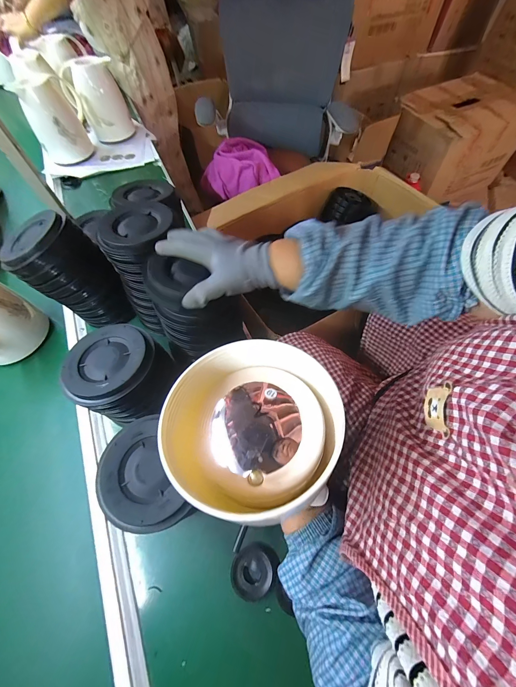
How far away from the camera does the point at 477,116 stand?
3.824ft

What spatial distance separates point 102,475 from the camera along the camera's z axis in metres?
0.329

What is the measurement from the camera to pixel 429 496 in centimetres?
19.5

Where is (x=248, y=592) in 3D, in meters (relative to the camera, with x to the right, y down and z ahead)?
(-0.013, 0.341, 0.366)

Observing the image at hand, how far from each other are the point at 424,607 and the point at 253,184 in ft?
3.640

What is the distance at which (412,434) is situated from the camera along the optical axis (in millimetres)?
253

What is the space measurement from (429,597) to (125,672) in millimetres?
395

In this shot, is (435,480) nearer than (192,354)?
Yes

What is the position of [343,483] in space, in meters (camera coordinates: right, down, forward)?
(0.121, 0.198, 0.379)

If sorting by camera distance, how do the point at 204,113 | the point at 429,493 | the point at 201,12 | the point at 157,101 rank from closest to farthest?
the point at 429,493
the point at 204,113
the point at 157,101
the point at 201,12

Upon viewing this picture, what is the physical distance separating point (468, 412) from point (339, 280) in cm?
18.4

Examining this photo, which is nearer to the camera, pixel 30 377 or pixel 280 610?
pixel 280 610

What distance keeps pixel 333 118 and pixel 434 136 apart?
0.575 meters

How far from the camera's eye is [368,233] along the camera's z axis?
0.301 meters

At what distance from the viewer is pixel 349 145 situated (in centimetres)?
133.9

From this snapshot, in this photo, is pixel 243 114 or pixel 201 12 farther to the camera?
pixel 201 12

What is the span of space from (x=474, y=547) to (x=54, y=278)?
63.6 centimetres

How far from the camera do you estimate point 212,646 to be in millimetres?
342

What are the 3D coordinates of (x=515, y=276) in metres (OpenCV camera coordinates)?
(0.209, -0.055, 0.217)

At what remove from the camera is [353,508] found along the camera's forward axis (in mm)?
280

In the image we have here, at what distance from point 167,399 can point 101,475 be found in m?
0.186

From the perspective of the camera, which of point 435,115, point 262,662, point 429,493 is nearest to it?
point 429,493

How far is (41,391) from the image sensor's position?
553mm
